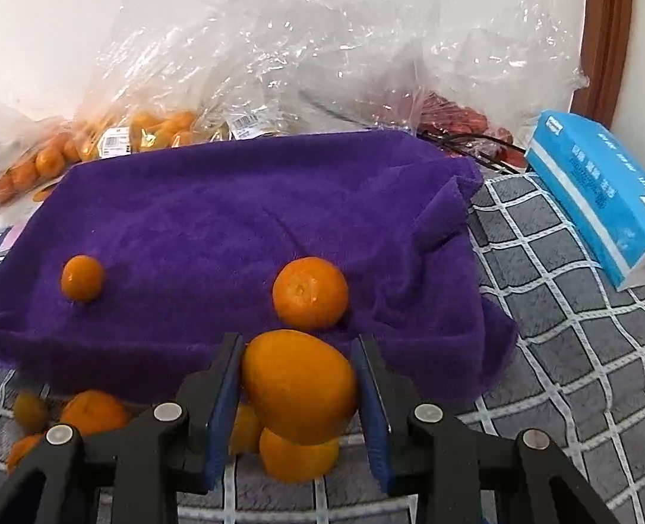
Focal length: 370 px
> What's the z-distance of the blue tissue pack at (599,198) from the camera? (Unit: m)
I'd estimate 0.211 m.
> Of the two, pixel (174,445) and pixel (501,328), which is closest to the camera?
Closer: pixel (174,445)
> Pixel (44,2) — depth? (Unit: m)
I'd estimate 0.281 m.
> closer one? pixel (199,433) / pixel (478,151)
That would be pixel (199,433).
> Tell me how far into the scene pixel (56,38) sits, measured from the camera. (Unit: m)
The camera is 0.322 m from pixel (56,38).
